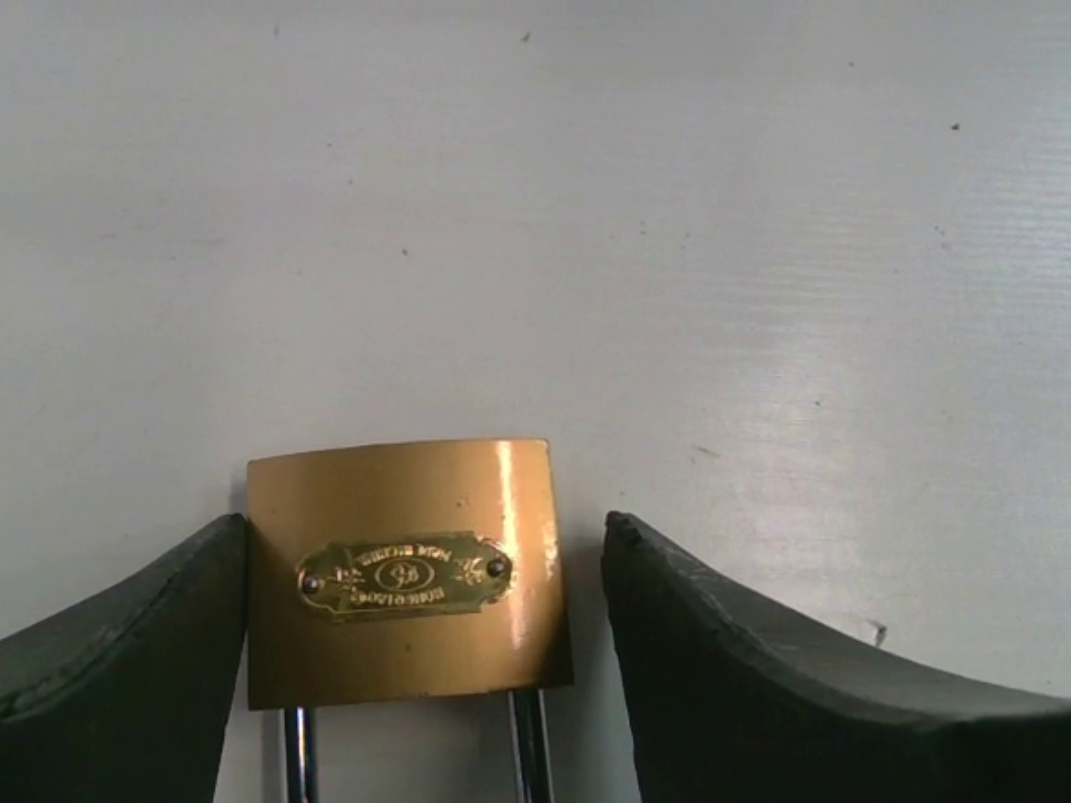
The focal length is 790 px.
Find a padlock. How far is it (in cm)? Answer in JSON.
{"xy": [405, 592], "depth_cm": 13.4}
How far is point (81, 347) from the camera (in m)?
0.168
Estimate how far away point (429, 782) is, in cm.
14.0
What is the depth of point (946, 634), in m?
0.146
